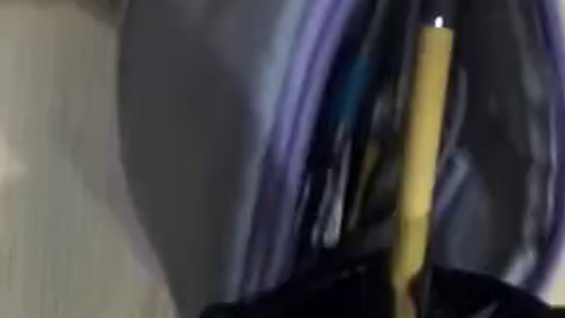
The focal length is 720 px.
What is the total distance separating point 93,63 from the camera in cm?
23.6

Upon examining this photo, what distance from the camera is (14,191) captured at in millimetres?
246

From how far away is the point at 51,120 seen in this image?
0.24 metres

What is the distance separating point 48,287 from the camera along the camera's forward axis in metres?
0.26

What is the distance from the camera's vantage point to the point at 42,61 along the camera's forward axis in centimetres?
23.1

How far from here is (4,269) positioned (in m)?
0.26

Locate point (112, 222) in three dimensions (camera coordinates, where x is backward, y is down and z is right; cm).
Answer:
(-26.1, 2.3, -5.8)

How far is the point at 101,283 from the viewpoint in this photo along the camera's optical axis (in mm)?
269

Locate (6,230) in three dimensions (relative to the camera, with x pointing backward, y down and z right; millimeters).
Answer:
(-250, 24, -89)

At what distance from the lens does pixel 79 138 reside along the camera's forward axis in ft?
0.80

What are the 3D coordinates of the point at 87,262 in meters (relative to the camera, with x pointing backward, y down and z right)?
(-0.264, 0.037, -0.067)

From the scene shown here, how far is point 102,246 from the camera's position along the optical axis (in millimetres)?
263
